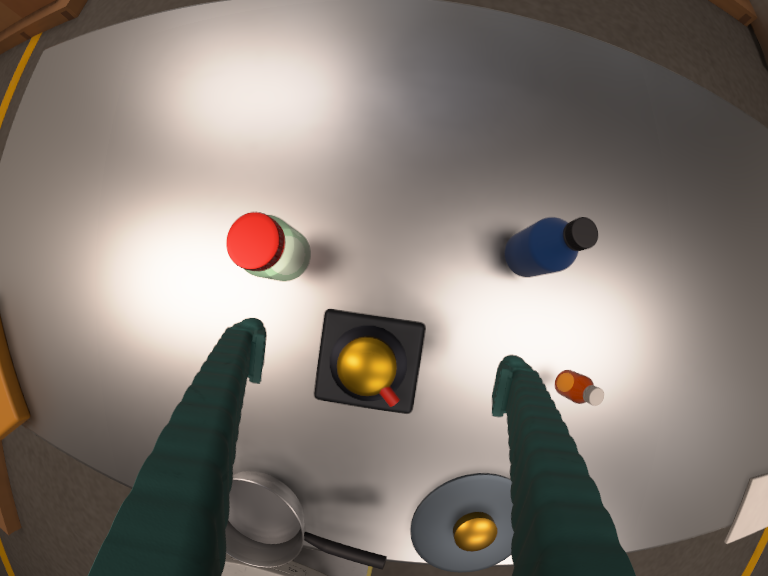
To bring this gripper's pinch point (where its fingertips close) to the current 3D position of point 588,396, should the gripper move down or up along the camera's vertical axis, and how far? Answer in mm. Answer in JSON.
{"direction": "down", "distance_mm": 72}

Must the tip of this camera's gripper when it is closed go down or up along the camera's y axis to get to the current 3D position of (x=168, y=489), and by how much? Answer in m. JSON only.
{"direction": "up", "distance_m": 0.018}

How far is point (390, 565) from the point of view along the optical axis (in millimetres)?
1310

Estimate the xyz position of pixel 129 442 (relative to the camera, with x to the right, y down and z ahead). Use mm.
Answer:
(-458, 278, 510)

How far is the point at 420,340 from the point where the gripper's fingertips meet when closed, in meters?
0.196

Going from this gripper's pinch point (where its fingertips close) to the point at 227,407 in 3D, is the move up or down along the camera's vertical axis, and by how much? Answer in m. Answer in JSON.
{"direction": "up", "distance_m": 0.019}

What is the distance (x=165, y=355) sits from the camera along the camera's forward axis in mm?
513

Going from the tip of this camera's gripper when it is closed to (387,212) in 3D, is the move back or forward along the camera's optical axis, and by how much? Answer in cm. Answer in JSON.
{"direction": "forward", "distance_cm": 21.4}

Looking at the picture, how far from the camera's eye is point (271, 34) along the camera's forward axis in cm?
53.0

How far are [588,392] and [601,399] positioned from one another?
21 mm

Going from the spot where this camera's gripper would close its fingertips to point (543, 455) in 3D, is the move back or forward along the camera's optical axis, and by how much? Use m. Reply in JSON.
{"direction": "back", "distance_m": 0.182}

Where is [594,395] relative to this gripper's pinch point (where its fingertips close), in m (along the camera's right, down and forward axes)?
(0.267, 0.071, 0.100)

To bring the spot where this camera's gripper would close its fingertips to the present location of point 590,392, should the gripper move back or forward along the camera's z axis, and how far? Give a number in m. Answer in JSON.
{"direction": "forward", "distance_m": 0.102}

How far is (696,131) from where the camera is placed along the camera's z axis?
19.64 inches

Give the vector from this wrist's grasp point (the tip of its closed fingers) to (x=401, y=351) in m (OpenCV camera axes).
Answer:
(0.026, 0.019, 0.183)

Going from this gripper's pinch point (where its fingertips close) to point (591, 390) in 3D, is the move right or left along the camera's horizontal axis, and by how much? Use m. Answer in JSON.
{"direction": "right", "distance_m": 0.264}

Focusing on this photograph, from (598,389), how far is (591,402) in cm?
1.9

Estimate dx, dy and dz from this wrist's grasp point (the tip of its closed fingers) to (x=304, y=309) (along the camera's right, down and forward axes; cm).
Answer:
(-10.9, -3.4, 21.3)

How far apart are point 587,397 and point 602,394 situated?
0.021 meters

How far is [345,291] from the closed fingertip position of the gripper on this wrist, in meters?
0.226
